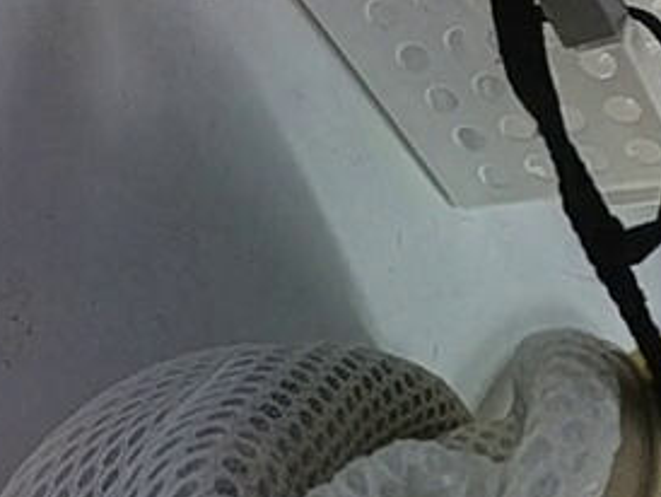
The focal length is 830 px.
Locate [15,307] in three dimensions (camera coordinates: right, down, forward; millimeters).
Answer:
(-59, 10, 146)

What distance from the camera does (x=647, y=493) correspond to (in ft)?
0.268

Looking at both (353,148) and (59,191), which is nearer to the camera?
(59,191)

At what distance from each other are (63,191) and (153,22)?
46 mm

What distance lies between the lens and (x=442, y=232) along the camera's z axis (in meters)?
0.247

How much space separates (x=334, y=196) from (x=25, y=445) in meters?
0.104

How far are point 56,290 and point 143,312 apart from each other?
0.021 metres

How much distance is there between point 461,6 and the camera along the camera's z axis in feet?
0.619

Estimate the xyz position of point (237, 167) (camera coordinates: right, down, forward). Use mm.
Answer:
(-22, -19, 192)

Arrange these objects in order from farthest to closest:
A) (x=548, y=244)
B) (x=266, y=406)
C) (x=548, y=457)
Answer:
1. (x=548, y=244)
2. (x=266, y=406)
3. (x=548, y=457)

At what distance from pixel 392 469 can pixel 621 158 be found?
0.122 metres

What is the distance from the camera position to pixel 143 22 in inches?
6.99

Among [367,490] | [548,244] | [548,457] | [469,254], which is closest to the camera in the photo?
[548,457]

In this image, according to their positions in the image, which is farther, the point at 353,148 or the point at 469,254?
the point at 469,254

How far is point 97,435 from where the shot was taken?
0.468ft

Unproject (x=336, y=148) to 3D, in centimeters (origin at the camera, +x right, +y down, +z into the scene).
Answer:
(0.1, -2.6, 21.8)

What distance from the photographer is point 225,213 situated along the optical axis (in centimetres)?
18.7

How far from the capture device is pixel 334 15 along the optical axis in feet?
0.692

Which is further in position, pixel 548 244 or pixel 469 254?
pixel 548 244

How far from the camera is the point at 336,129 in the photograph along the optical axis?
21.9 cm

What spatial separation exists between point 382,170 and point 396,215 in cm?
1.4

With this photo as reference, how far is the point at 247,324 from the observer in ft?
0.612
